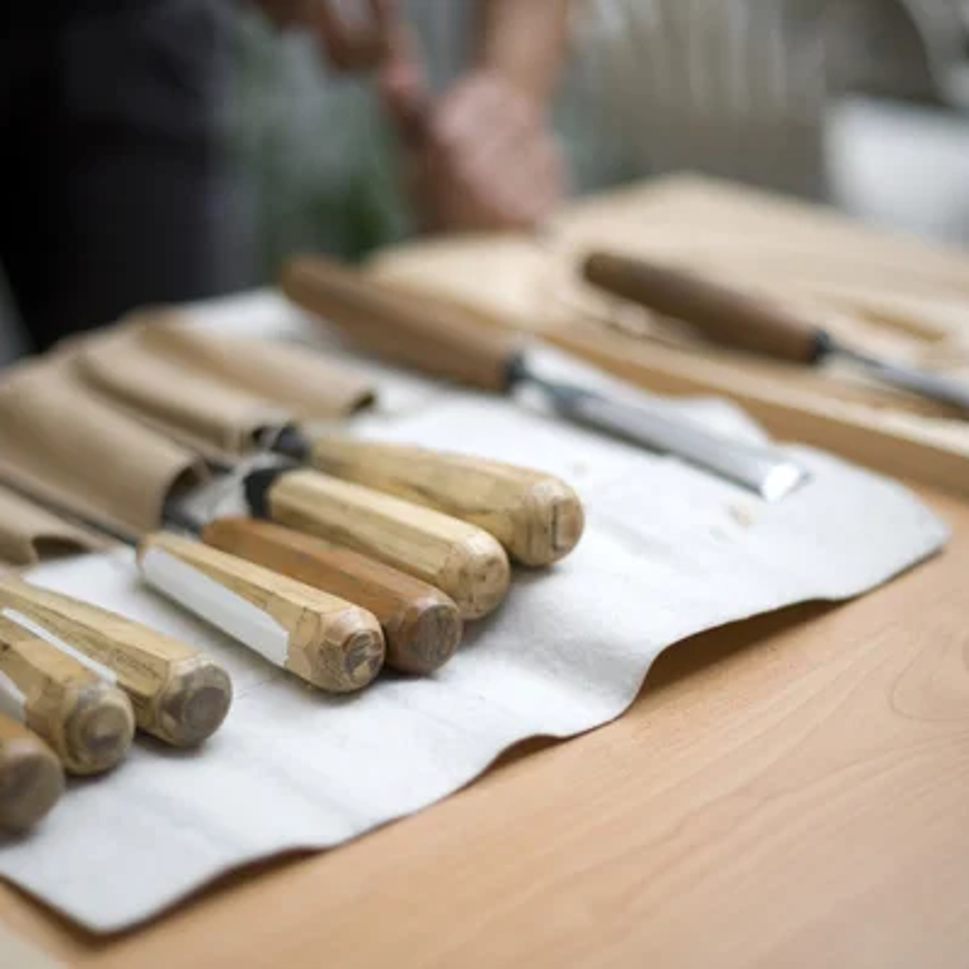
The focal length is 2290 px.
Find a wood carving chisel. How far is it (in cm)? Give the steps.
Pixel: (513, 367)
Opposite edges: (285, 275), (795, 484)
Size in pixels = √((795 − 285)² + (484 − 275)²) = 551 px
Actual size ≈ 23.1 cm
Depth = focal length × actual size / size in pixels = 2290 × 23.1 / 551 = 96.0 cm
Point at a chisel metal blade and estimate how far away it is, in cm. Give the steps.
Pixel: (678, 440)
Opposite edges: (533, 382), (800, 484)
Size in pixels = √((800 − 533)² + (484 − 382)²) = 286 px
Actual size ≈ 10.7 cm
Depth = focal length × actual size / size in pixels = 2290 × 10.7 / 286 = 85.7 cm
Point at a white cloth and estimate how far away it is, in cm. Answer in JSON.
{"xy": [445, 717], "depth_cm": 71.8}
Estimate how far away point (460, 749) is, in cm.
70.5
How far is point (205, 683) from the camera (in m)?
0.694
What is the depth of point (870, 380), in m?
0.963
